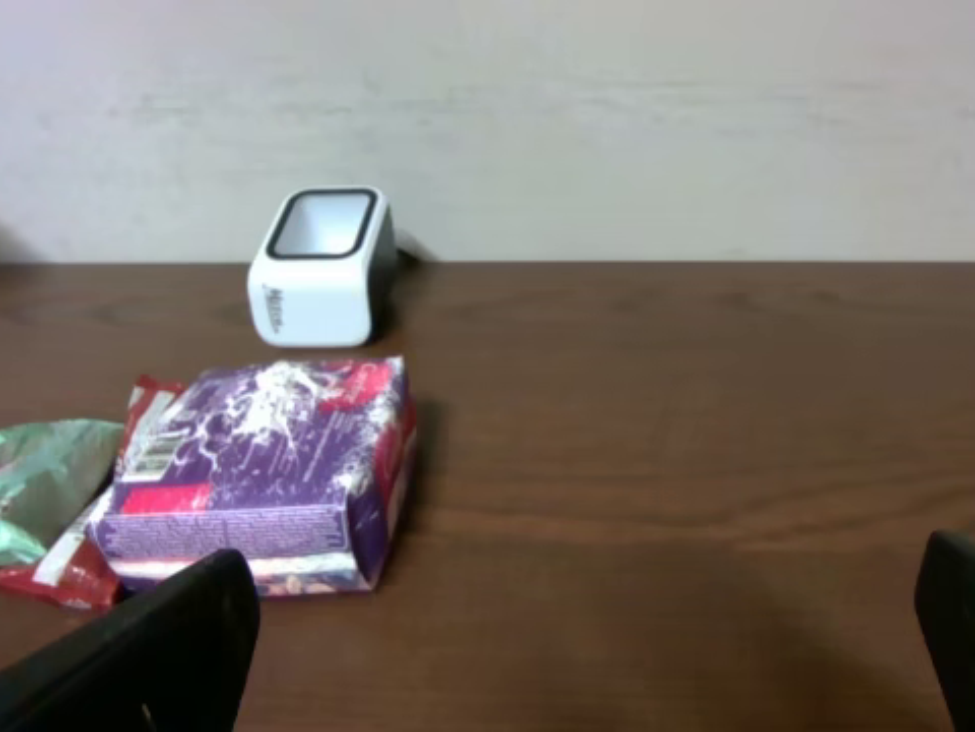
Quick one: is the packet seen at column 13, row 497 leftward of the tool tip? (yes/no)
Yes
